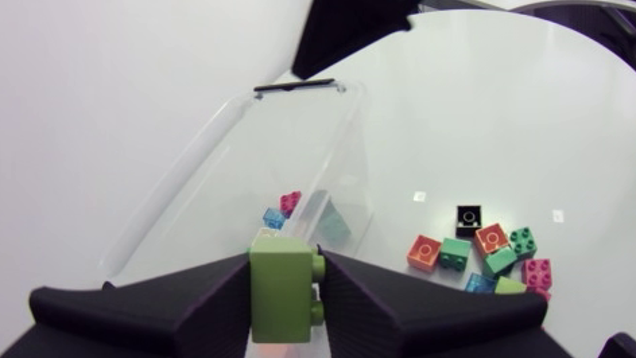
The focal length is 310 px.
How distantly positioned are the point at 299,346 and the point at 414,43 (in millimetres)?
719

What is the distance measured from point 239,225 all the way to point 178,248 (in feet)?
0.31

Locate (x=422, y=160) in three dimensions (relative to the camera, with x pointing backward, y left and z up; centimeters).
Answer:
(-43.2, -15.4, 2.6)

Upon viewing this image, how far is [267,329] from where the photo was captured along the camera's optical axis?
9.1cm

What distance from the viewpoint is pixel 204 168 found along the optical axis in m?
0.34

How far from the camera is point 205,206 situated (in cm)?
33.5

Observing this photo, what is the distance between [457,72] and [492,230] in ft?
1.27

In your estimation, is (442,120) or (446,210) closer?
(446,210)

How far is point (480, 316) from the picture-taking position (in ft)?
0.14

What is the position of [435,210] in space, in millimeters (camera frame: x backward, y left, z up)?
(-369, -151, -40)

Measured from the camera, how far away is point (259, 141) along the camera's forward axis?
405 mm

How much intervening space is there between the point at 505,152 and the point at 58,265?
74.8cm

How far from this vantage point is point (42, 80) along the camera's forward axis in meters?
0.32

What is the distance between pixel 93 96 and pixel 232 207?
338 mm

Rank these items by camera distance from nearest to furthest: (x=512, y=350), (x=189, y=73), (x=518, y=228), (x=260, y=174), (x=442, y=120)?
1. (x=512, y=350)
2. (x=518, y=228)
3. (x=260, y=174)
4. (x=442, y=120)
5. (x=189, y=73)

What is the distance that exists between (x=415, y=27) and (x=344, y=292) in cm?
87.9

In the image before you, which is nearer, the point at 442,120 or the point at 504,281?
the point at 504,281

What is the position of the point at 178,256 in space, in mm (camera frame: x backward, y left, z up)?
(-303, 151, -86)

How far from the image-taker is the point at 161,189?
0.29 meters

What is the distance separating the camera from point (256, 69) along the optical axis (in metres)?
0.76

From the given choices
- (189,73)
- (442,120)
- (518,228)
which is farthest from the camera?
(189,73)

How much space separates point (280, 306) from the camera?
9.1cm

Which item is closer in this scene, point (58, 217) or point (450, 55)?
point (58, 217)
